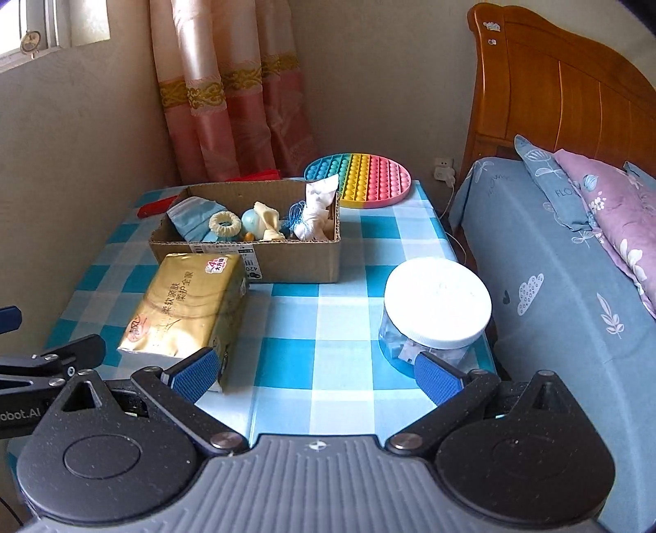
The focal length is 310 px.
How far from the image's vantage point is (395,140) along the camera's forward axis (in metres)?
1.11

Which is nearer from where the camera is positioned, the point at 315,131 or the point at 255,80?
the point at 255,80

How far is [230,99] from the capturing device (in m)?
0.58

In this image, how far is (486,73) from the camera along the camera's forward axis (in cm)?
73.4

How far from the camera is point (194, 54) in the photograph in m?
0.42

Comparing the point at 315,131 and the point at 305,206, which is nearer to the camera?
the point at 305,206

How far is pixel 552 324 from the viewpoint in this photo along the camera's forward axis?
1.749 feet

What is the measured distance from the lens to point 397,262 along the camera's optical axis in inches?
15.25

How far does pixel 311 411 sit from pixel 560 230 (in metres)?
0.79

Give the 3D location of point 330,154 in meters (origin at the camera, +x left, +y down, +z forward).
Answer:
(-0.046, -0.520, 1.171)

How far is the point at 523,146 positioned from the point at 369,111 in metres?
0.60

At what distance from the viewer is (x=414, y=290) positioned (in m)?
0.26

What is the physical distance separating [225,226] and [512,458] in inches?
15.62

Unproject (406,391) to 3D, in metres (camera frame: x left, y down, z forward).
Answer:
(-0.082, 0.102, 0.263)

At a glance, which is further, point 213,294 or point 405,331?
point 213,294

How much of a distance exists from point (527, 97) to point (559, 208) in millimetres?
456

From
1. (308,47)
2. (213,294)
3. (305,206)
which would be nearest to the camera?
(213,294)

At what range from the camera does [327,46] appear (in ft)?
2.80

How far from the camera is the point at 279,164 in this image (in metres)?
0.83

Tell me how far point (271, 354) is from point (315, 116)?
1043mm

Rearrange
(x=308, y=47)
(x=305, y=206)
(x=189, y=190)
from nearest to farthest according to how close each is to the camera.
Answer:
(x=305, y=206)
(x=189, y=190)
(x=308, y=47)

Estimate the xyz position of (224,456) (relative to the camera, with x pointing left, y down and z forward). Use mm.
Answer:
(20, 36, 54)

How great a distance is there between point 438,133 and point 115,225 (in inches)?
45.79
